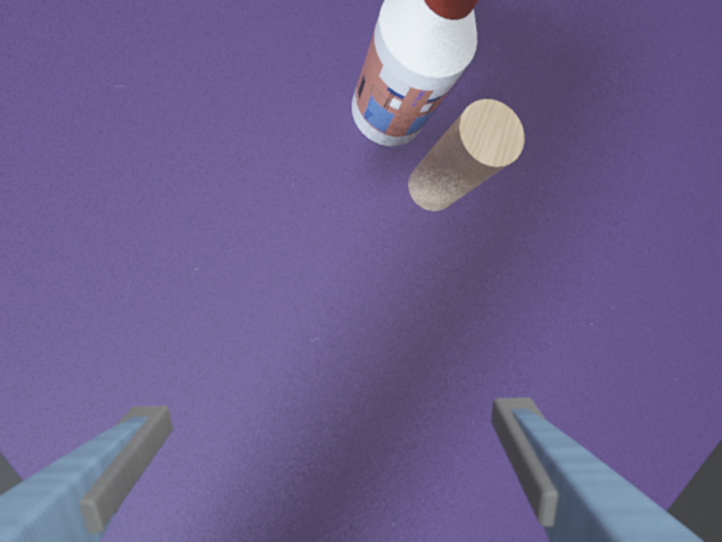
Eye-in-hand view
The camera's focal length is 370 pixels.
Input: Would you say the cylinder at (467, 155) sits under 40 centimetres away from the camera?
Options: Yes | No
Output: Yes
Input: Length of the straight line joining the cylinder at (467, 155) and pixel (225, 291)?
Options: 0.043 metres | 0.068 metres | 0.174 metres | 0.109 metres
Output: 0.174 metres
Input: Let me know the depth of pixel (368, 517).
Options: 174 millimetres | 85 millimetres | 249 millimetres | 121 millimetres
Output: 249 millimetres
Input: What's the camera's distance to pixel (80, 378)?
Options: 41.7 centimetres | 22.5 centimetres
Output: 22.5 centimetres
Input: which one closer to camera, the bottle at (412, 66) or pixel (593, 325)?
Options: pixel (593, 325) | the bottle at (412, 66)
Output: the bottle at (412, 66)
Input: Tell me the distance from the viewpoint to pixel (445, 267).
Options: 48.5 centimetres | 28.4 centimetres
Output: 28.4 centimetres
